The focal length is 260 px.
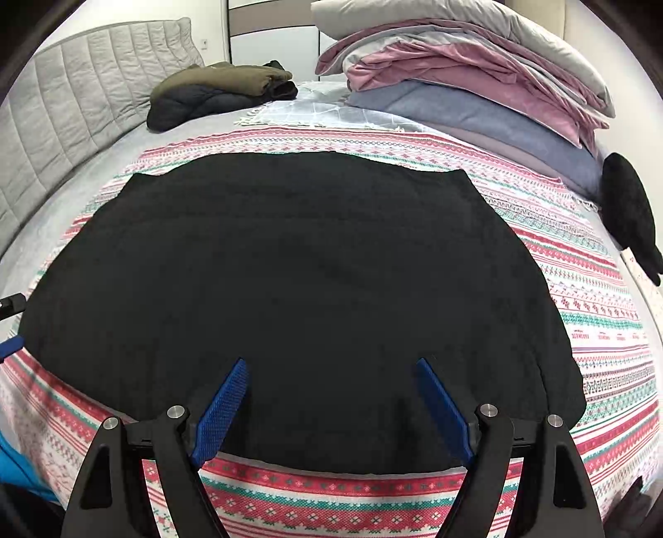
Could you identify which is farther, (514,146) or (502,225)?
(514,146)

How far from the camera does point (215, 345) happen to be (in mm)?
171

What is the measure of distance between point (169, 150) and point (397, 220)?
574mm

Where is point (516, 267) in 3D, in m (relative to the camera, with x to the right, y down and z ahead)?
(0.198, -0.022, 0.226)

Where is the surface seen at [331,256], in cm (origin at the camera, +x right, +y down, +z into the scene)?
(-0.1, -2.6, 22.0)

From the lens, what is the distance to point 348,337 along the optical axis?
0.180 metres

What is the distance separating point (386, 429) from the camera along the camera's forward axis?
14.3 cm

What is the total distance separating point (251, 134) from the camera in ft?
1.586

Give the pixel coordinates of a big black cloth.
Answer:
[298, 298]

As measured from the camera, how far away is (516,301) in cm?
20.2

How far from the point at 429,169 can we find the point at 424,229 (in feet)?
0.756

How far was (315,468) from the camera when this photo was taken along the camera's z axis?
129 mm

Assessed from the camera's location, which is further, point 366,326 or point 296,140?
point 296,140

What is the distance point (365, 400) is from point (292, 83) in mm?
952

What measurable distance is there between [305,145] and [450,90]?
1.367 feet

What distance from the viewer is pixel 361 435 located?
0.141 metres

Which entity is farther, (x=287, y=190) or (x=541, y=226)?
(x=541, y=226)

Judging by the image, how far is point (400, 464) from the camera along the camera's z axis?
0.427ft
